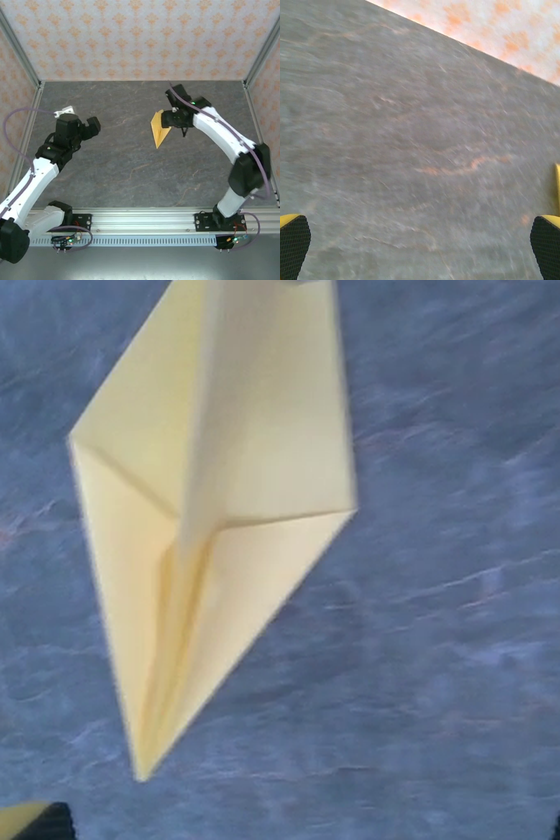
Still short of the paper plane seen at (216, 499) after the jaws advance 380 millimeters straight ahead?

Nope.

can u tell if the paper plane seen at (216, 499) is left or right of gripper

Left.

